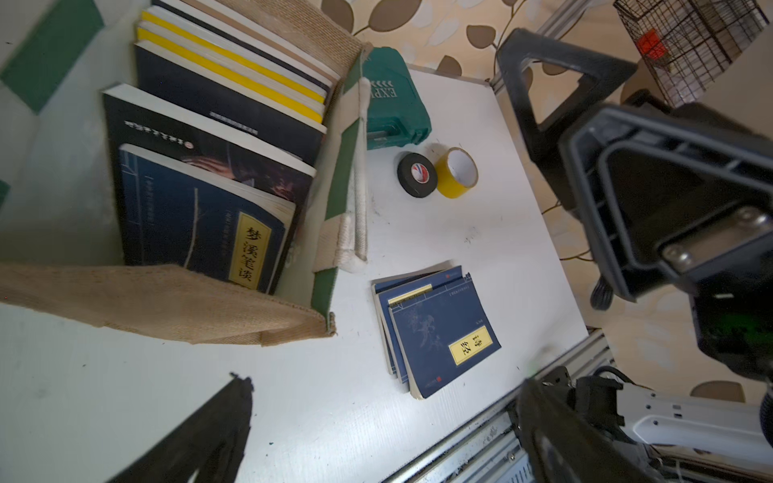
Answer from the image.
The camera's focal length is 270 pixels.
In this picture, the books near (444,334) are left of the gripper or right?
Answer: right
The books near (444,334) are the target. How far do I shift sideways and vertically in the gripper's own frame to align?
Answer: 96 mm right; 236 mm down
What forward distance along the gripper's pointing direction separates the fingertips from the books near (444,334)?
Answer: 263 mm
